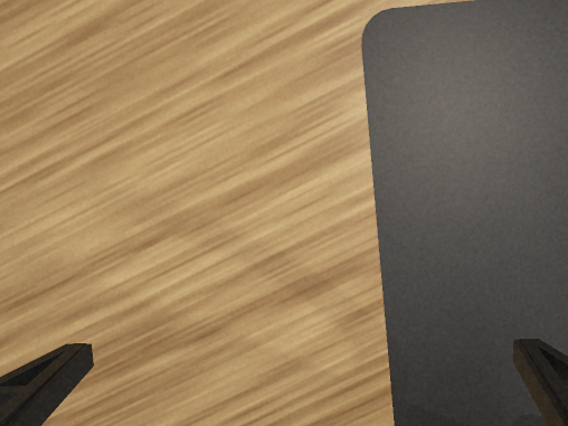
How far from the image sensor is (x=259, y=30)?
0.235m

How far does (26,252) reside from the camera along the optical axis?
0.262 metres

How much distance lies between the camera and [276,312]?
258mm

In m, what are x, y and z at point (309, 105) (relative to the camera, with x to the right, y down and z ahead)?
(0.009, -0.039, 0.239)

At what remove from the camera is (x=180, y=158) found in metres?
0.248

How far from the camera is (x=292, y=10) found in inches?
9.17

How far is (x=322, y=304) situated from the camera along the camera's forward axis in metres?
0.255

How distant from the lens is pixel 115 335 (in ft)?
0.874

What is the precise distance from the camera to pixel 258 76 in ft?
0.784

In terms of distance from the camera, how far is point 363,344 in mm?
257

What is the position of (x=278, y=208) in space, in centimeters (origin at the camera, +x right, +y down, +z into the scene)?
(-0.2, -0.2, 24.9)

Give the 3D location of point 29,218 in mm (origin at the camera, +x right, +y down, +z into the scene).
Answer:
(-94, 2, 259)

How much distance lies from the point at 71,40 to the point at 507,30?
153 mm
